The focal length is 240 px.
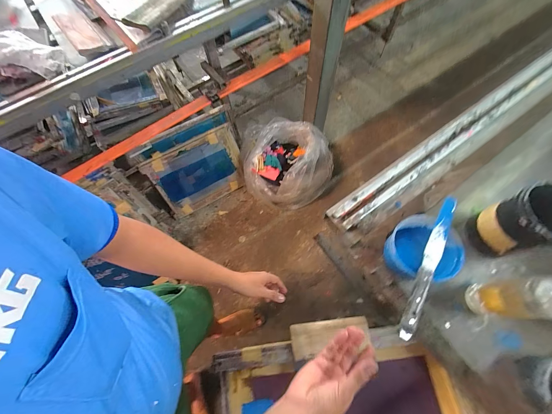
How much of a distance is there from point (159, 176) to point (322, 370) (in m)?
1.368

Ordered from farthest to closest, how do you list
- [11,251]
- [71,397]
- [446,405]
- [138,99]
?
[138,99] → [446,405] → [71,397] → [11,251]

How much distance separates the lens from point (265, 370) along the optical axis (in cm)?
58.1

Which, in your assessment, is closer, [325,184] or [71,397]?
[71,397]

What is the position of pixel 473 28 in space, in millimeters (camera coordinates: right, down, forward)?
(1236, -1119, 1510)

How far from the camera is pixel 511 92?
2.086ft

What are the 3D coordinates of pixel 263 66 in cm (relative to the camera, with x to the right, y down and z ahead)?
(-5.5, -60.4, 104.0)

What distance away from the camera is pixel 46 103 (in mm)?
1119

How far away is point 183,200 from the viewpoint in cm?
146.2

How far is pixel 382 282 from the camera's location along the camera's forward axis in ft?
1.742

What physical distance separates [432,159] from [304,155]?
73.4 cm

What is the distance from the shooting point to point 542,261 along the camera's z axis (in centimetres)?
45.2

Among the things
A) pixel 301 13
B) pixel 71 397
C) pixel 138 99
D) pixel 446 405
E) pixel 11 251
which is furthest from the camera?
pixel 301 13

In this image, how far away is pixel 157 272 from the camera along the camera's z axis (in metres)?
0.456

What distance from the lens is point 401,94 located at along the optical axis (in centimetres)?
151.2

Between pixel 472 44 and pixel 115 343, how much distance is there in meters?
2.190

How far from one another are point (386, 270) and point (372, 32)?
67.31 inches

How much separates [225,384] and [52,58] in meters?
1.073

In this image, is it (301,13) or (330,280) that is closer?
(330,280)

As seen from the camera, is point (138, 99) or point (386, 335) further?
point (138, 99)

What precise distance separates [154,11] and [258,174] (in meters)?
0.820

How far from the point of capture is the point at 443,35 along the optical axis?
154.8 centimetres

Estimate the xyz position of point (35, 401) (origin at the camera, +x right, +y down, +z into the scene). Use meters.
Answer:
(-0.181, 0.147, 0.181)
